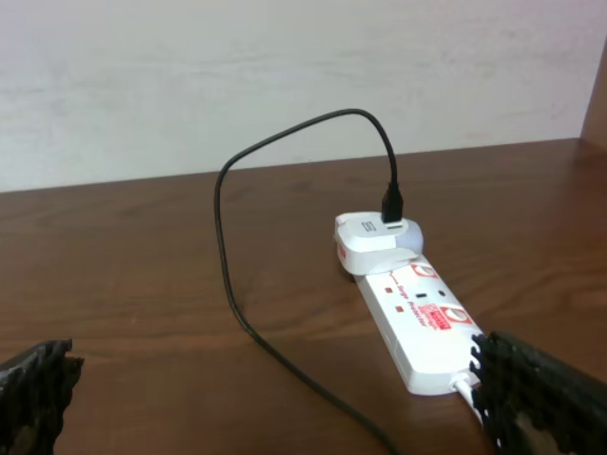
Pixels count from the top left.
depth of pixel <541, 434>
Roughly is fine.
3in.
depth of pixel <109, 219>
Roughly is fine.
19in.
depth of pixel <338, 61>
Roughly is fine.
22in.
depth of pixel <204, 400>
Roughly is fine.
11in.
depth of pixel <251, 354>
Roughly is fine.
12in.
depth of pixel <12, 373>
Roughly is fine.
3in.
